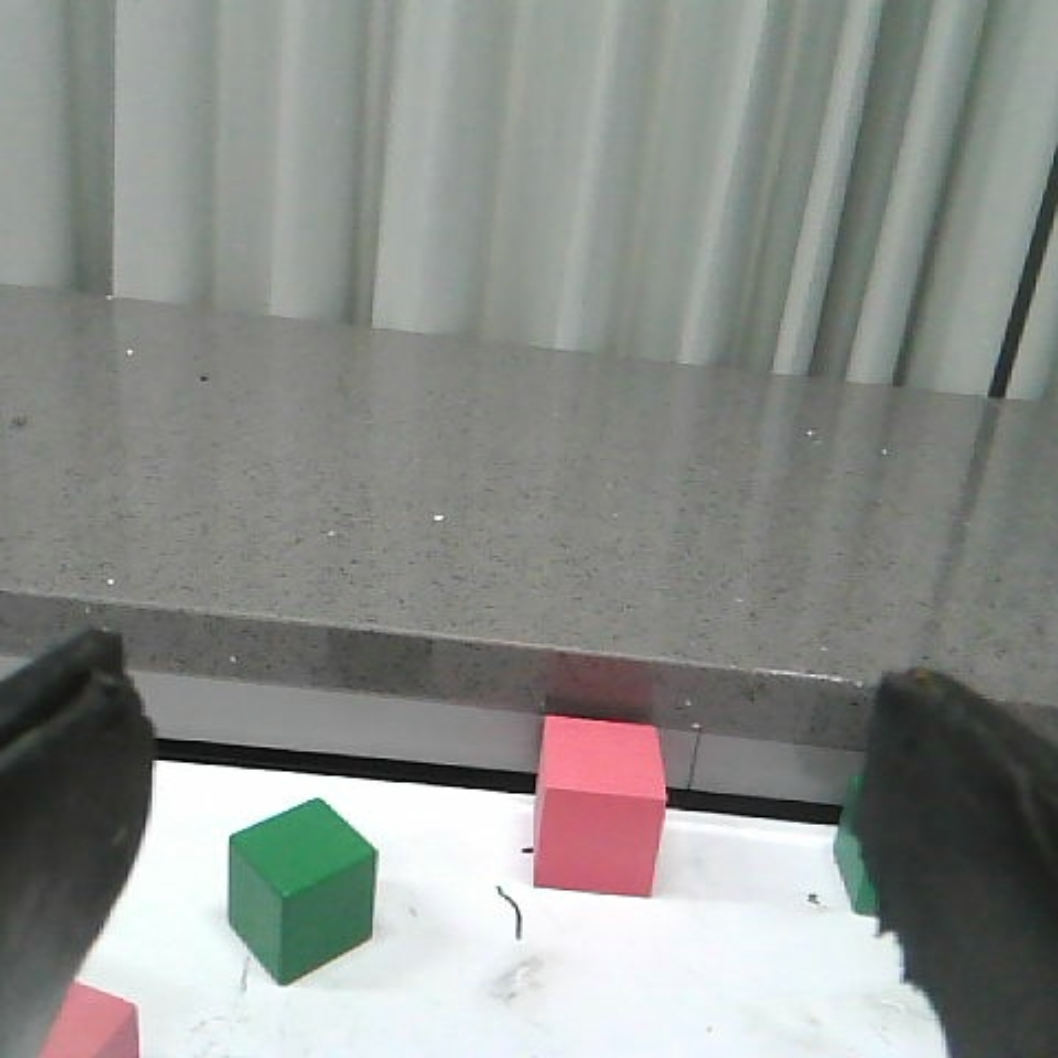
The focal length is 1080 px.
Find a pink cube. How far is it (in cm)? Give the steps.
Pixel: (600, 799)
Edges: (591, 891), (608, 722)
Size in the image = sqrt((608 - 591)^2 + (891 - 722)^2) = 170 px
Physical size ≈ 8.2 cm
Depth = focal length * physical size / size in the image = 1080 * 8.2 / 170 = 52.1 cm
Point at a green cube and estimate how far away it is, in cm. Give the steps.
Pixel: (300, 865)
Edges: (231, 925), (372, 848)
Size in the image = sqrt((372 - 231)^2 + (925 - 848)^2) = 161 px
Physical size ≈ 7.3 cm
Depth = focal length * physical size / size in the image = 1080 * 7.3 / 161 = 49.0 cm
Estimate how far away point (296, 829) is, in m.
0.48
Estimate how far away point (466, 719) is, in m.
0.59
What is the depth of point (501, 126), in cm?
110.7
